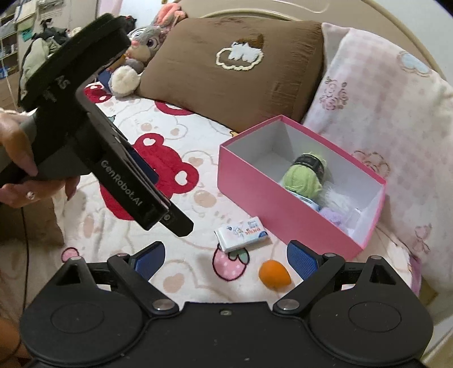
Checking the orange egg-shaped sponge against the brown cushion, the one with less depth is the orange egg-shaped sponge.
The real width of the orange egg-shaped sponge is roughly 0.040 metres.
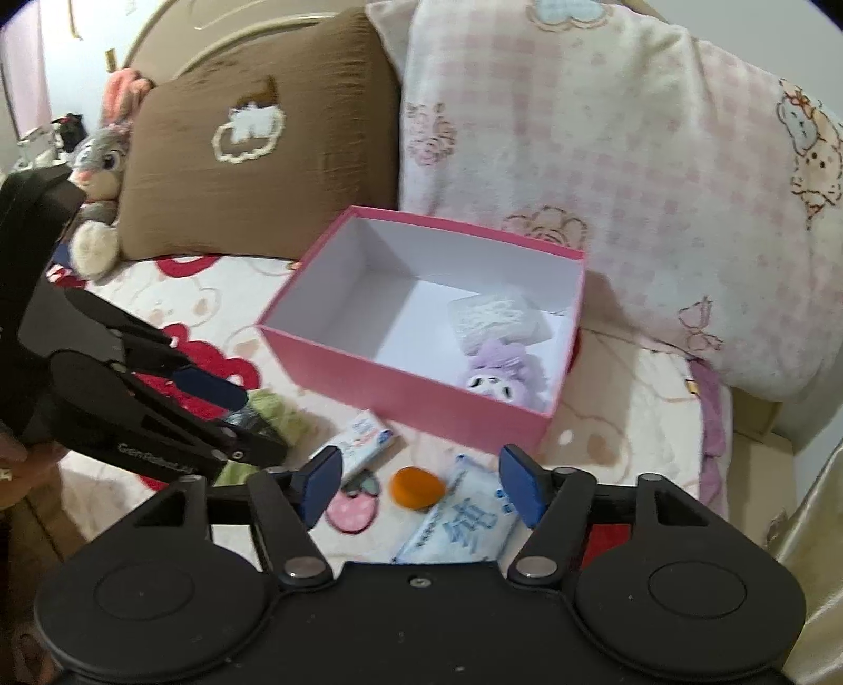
Checking the brown pillow against the orange sponge, the one with less depth is the orange sponge.
The real width of the orange sponge is roughly 0.048 metres.
